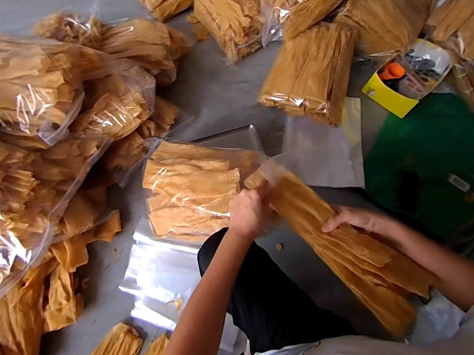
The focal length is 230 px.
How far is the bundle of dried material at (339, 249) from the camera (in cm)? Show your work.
Opposite edges: (261, 163), (415, 318)
Physical span ≈ 41.8 cm
Span in pixels = √((415 - 261)² + (318 - 163)²) = 218 px
Depth = focal length × physical span / span in pixels = 230 × 41.8 / 218 = 44.1 cm
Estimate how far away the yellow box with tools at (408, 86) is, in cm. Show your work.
Opposite edges: (379, 104), (440, 47)
Physical span ≈ 38.4 cm
Span in pixels = √((440 - 379)² + (104 - 47)²) = 83 px
Depth = focal length × physical span / span in pixels = 230 × 38.4 / 83 = 106.4 cm
